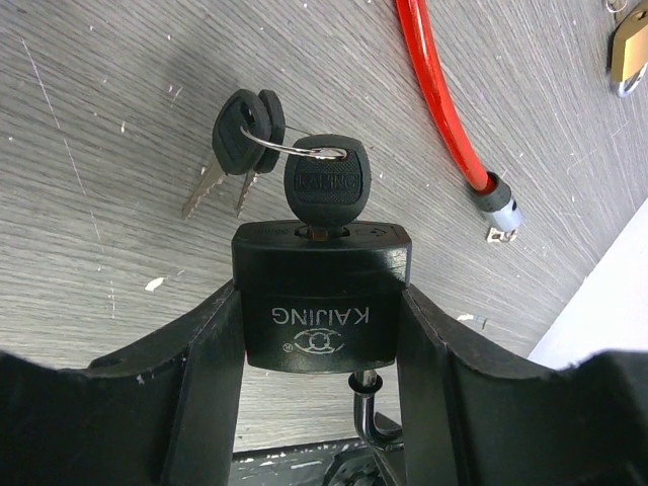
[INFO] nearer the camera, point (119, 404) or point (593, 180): point (119, 404)
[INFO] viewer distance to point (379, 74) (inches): 7.6
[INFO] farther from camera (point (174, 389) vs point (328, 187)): point (328, 187)
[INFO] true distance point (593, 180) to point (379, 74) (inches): 13.3
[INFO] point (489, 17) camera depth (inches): 8.6
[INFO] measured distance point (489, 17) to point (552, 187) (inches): 7.9
